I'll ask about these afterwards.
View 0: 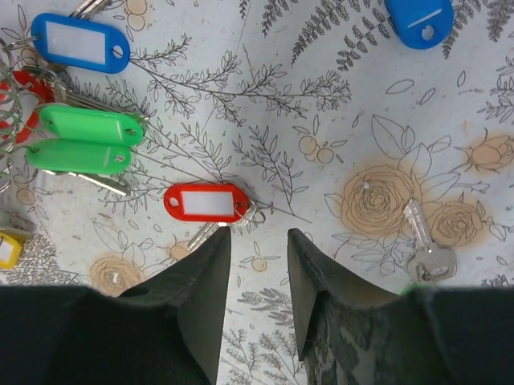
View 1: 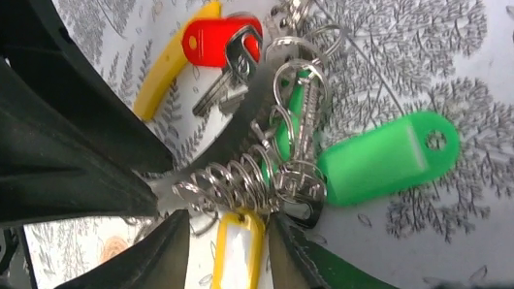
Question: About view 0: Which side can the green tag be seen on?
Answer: Left

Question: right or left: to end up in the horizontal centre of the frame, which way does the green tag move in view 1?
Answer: Left

